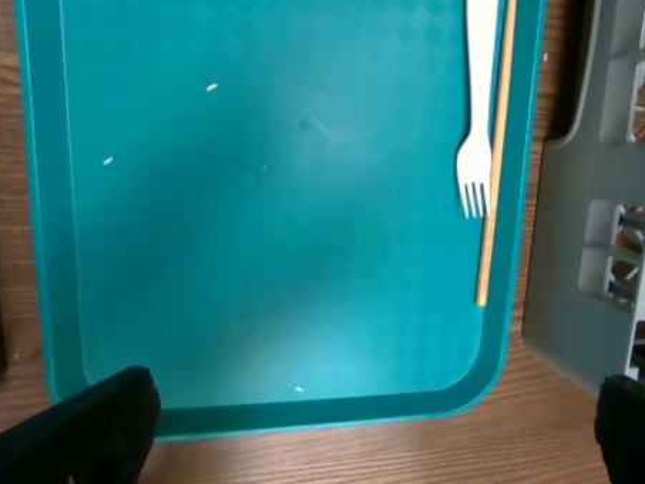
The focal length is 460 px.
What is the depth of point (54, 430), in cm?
6.6
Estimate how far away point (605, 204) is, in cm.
28.2
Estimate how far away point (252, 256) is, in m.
0.302
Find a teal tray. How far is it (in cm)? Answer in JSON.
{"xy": [245, 101], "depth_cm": 28.2}
